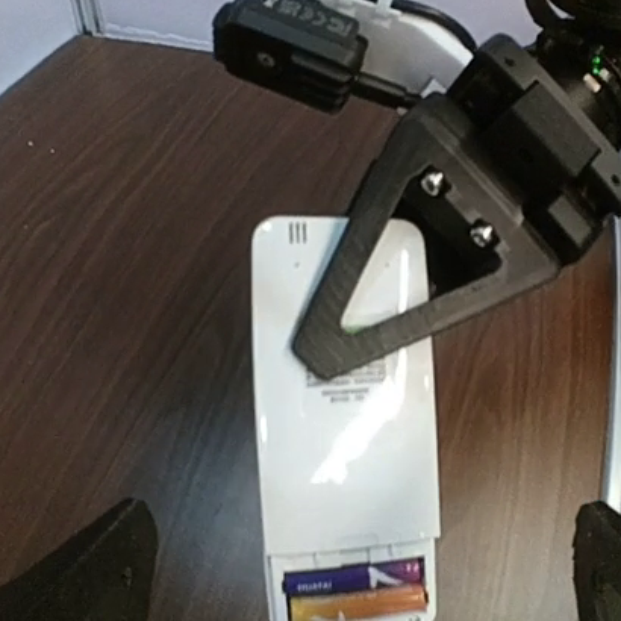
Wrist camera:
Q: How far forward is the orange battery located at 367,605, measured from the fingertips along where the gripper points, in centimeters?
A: 1.8
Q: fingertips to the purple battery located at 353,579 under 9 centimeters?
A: yep
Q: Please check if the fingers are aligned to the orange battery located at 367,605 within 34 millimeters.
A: nope
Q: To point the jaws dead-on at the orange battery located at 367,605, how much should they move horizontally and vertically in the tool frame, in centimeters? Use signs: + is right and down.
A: 0.1, 6.3
